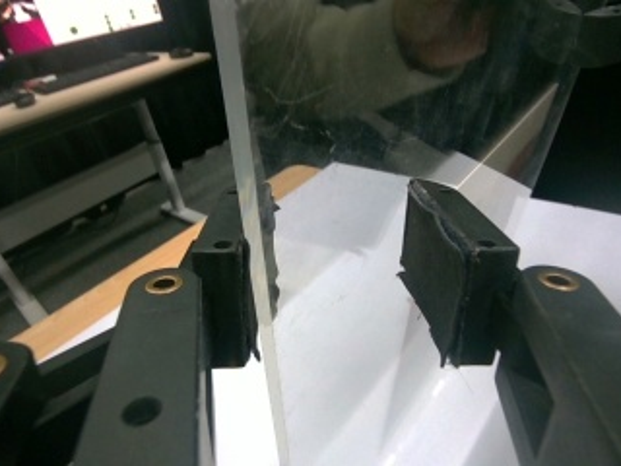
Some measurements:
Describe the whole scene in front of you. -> A clear, scratched sheet of plastic or glass stands upright close to your black gripper, above a white surface with a wooden edge showing. Behind it on the left is a desk with computer equipment on it, over a dark floor.
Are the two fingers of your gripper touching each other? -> No, they're apart.
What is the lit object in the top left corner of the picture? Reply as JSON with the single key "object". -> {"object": "computer monitor"}
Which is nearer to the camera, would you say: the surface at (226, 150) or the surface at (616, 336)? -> The surface at (616, 336).
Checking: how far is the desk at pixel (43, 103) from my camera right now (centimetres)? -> It's roughly 123.8 centimetres from the lens.
